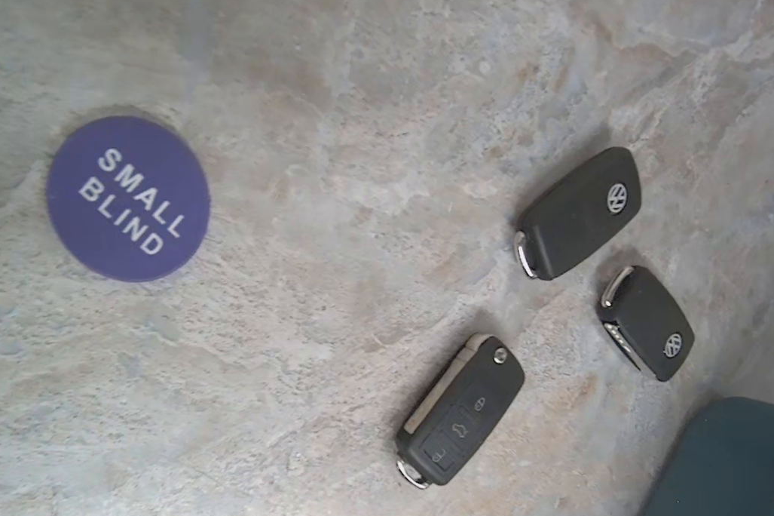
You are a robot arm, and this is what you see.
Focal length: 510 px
Length of the black car key at pixel (454, 419)?
around 2.7 inches
What distance separates the black car key at pixel (454, 419) from the camera?
The camera is 8.3 inches from the black car key at pixel (454, 419).
